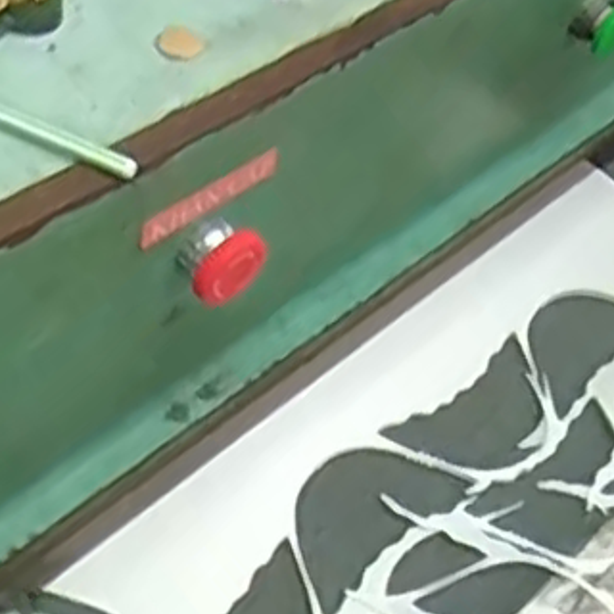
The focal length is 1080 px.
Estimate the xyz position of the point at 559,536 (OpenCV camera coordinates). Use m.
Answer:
(0.160, 0.145, 0.703)

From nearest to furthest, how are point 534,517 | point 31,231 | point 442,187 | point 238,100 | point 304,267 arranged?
point 31,231, point 238,100, point 304,267, point 534,517, point 442,187

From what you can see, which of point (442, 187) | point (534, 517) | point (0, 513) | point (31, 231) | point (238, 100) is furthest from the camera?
point (442, 187)

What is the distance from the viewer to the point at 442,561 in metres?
0.68

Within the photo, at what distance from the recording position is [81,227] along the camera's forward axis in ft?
1.42

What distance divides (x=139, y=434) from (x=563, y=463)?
302mm

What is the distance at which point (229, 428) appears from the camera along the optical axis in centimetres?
64.5

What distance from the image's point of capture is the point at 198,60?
476mm

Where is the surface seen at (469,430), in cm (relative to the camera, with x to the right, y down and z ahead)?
(10.9, 8.3, 74.0)

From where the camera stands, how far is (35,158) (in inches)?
16.57

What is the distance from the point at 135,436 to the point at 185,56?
21.4 cm

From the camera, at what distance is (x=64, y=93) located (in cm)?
45.2

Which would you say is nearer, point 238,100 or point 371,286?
point 238,100

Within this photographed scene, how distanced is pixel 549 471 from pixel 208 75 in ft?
1.28

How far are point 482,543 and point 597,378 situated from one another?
0.565 feet

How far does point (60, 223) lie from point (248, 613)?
0.997ft

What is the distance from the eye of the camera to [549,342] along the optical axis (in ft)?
2.63

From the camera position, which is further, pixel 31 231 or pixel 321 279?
pixel 321 279

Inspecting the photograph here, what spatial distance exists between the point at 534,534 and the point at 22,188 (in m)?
0.42

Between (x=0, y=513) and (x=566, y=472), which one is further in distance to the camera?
(x=566, y=472)

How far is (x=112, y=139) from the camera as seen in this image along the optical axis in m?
0.43

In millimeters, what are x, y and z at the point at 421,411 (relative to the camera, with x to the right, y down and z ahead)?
(77, 71, 743)

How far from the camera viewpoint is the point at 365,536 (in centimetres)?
67.7
